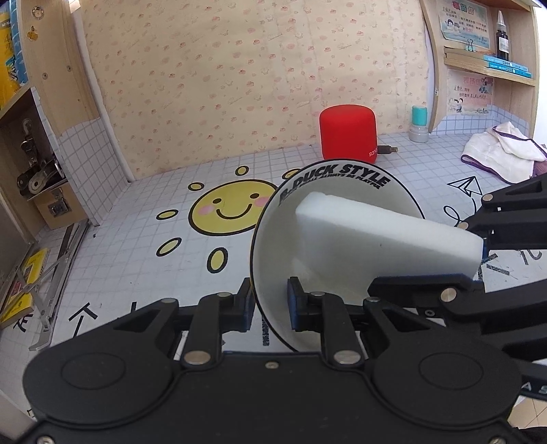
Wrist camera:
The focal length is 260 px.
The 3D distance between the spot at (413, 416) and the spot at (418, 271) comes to eighty-two millimetres.
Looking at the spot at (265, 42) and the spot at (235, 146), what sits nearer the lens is the spot at (265, 42).
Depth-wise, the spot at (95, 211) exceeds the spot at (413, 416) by three hundred millimetres.
